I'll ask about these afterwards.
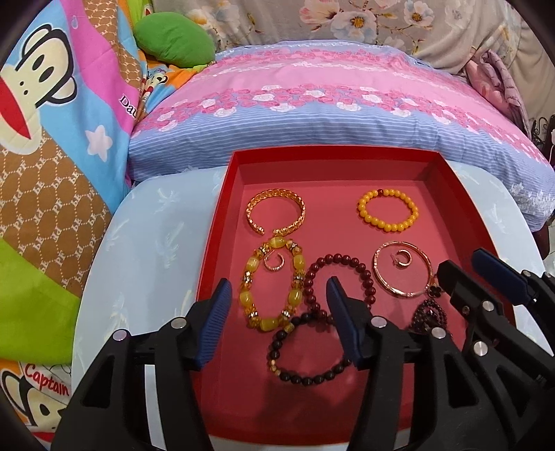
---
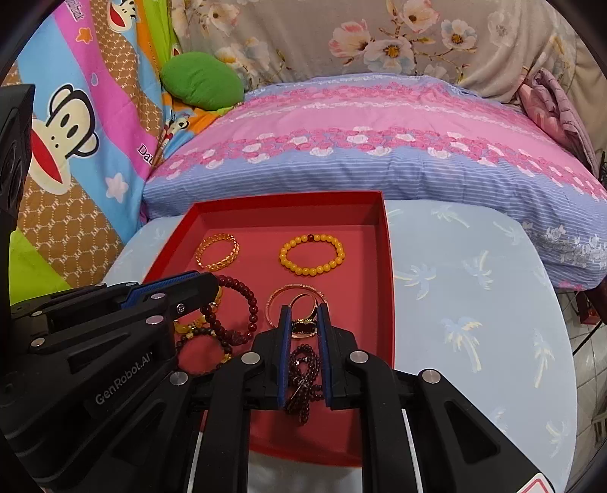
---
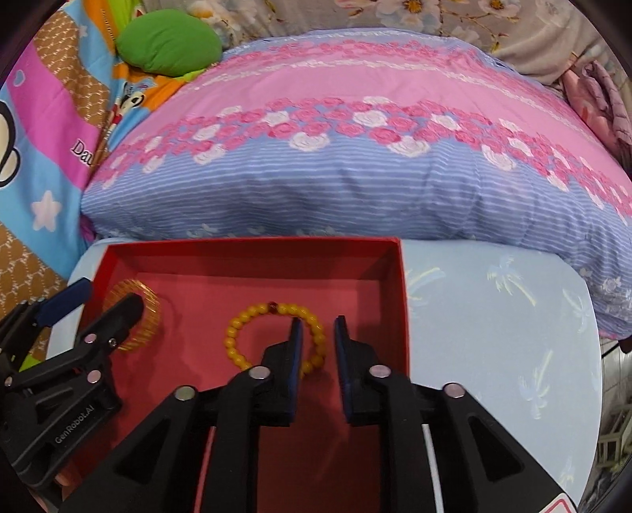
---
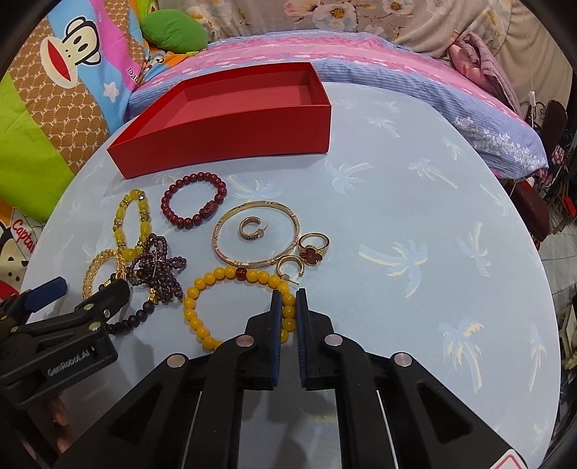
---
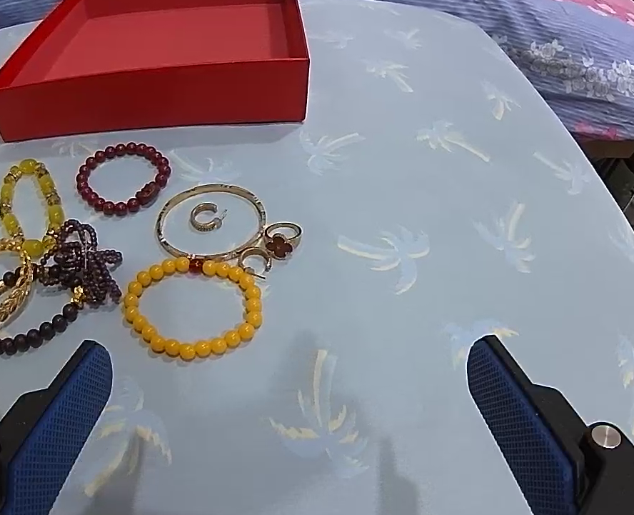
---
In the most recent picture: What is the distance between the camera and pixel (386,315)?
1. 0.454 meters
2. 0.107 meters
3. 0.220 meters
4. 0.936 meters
3
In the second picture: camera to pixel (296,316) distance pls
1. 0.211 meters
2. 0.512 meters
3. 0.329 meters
1
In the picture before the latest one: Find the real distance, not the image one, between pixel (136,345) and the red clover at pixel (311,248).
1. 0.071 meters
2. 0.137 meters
2
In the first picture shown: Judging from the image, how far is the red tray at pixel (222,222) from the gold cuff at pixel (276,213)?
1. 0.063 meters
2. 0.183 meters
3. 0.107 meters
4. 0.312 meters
1
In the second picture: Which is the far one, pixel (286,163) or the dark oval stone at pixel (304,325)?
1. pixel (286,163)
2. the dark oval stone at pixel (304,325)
1
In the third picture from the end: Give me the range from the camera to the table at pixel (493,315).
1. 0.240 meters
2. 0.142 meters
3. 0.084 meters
2
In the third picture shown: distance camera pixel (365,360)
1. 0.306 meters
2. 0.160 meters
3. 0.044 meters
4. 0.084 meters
4
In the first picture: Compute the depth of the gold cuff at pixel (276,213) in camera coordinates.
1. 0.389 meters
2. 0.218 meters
2
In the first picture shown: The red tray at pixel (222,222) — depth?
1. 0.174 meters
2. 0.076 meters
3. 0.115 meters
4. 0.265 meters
1
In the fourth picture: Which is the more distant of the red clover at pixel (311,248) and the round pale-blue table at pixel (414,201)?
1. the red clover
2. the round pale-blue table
2
